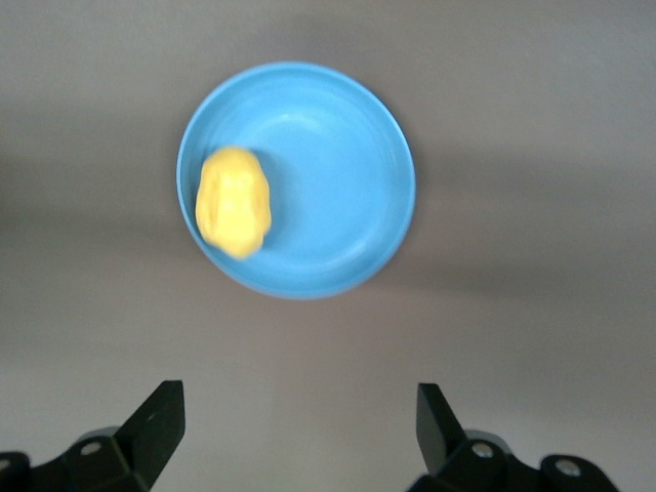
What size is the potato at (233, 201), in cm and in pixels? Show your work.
Actual size ~ 8.8 cm
Opposite edges: (233, 147), (233, 257)
Size in the image = 257 - 147 = 110 px
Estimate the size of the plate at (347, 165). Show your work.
Actual size ~ 19.6 cm
Opposite edges: (176, 180), (415, 180)
Size in the image = 415 - 176 = 239 px
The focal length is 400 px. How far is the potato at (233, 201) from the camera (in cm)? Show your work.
Depth = focal length * actual size / size in the image = 400 * 8.8 / 110 = 32.0 cm
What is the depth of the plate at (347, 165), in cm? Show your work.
Depth = focal length * actual size / size in the image = 400 * 19.6 / 239 = 32.8 cm
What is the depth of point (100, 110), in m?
0.330
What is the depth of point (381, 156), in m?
0.328
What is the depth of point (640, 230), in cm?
35.4
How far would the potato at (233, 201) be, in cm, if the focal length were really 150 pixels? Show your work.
Depth = focal length * actual size / size in the image = 150 * 8.8 / 110 = 12.0 cm
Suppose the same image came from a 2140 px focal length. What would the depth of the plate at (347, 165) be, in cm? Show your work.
Depth = focal length * actual size / size in the image = 2140 * 19.6 / 239 = 175.5 cm
